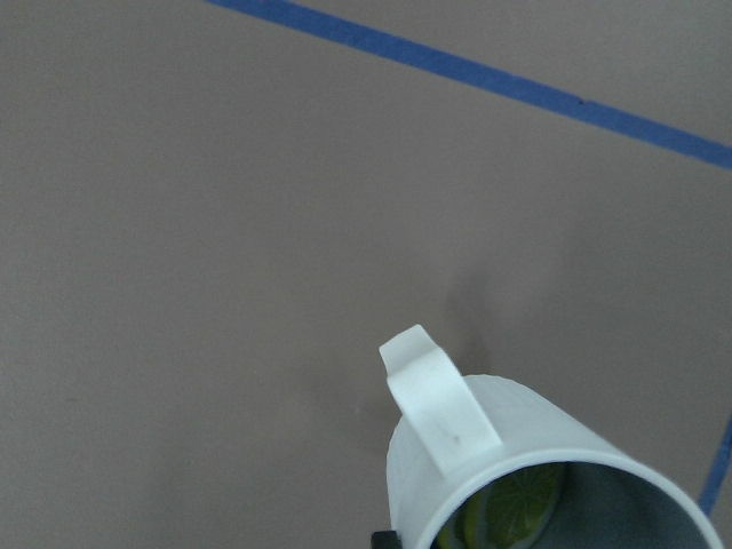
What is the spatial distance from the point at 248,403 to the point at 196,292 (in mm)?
56

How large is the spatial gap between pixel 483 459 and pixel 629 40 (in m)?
0.198

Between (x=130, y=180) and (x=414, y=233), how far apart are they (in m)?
0.124

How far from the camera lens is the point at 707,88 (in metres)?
0.246

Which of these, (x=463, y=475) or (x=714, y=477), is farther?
(x=714, y=477)

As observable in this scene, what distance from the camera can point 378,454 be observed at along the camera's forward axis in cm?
25.3

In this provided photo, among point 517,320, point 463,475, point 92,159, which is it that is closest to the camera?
point 463,475

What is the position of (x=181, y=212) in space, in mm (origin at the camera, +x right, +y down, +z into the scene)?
(-79, -28, 228)

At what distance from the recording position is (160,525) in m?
0.245

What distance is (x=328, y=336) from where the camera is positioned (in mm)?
243

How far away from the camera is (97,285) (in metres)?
0.228

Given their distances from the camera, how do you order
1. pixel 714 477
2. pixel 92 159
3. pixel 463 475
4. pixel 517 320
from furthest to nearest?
pixel 714 477 → pixel 517 320 → pixel 92 159 → pixel 463 475

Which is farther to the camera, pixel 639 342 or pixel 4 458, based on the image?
pixel 639 342

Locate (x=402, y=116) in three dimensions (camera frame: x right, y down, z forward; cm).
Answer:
(1.5, -7.1, 23.2)

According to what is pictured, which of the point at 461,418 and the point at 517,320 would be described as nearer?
the point at 461,418

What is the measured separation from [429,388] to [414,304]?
82 mm

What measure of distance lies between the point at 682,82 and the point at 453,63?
10.8 cm

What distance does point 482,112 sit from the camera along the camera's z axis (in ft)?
0.774

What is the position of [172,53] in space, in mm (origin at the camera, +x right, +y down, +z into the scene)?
(-80, -92, 218)

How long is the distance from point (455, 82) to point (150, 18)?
0.425 feet

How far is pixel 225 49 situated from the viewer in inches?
8.68

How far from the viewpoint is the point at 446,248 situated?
0.243 metres

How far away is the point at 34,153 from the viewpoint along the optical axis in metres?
0.218
